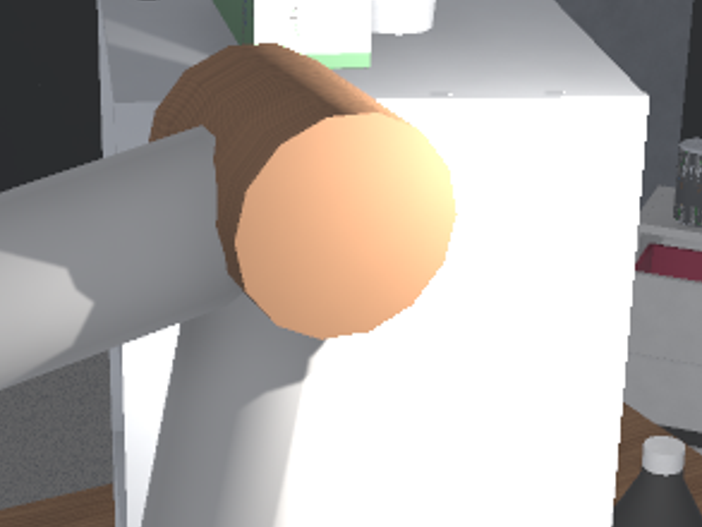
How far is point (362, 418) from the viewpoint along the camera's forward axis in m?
1.03

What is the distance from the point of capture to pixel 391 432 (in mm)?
1037

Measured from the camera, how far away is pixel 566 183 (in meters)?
1.00

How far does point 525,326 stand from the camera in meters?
1.02

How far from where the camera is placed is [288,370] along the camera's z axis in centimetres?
87.2

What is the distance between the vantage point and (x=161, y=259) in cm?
83.1

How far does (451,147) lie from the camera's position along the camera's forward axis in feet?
3.21
